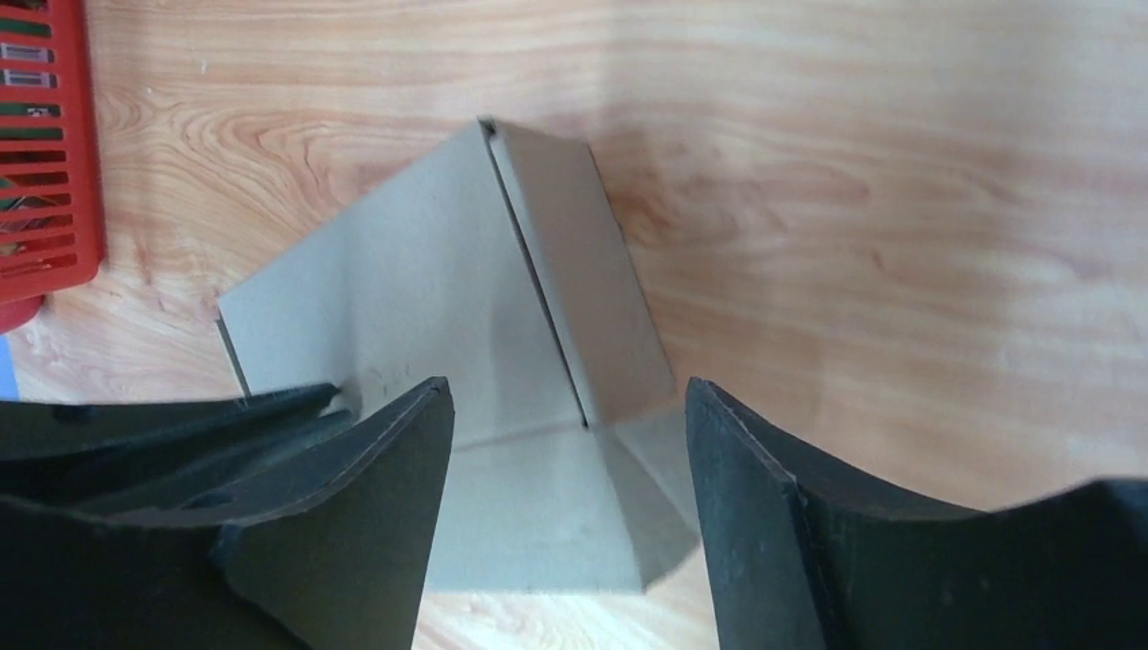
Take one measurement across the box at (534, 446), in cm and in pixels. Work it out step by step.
Actual size ≈ 14.6 cm
Opposite edges: (367, 195), (630, 590)
Size in the image = √((630 − 367)² + (590 − 195)²) = 475 px
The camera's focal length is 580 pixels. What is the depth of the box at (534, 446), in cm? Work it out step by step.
Depth = focal length × actual size / size in the image = 580 × 14.6 / 475 = 17.8 cm
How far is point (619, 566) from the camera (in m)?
0.162
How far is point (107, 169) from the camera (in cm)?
39.5
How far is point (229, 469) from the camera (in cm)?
17.6
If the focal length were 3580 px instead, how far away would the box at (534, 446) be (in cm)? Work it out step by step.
Depth = focal length × actual size / size in the image = 3580 × 14.6 / 475 = 110.0 cm
